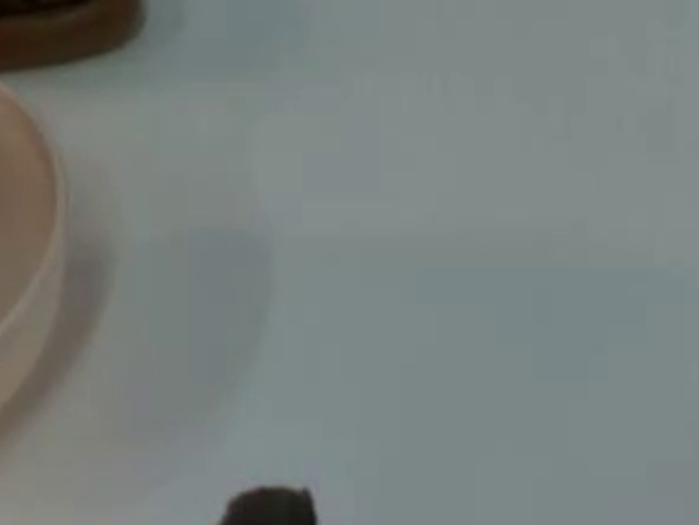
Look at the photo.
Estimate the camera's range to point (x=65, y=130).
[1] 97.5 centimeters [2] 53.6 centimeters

[2] 53.6 centimeters

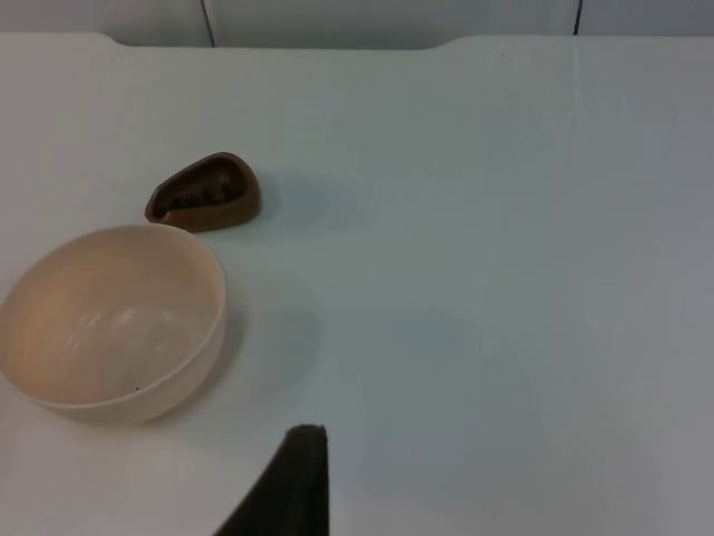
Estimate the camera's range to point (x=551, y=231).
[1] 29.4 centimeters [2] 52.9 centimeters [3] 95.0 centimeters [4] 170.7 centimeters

[2] 52.9 centimeters

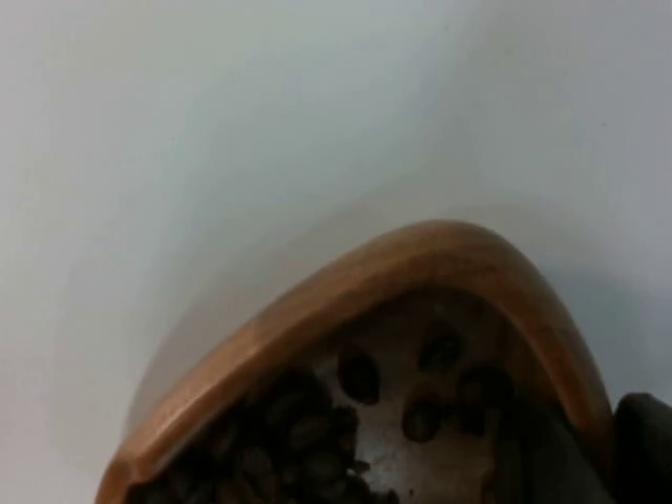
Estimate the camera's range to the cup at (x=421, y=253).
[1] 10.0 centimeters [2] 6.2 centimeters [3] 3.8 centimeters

[1] 10.0 centimeters

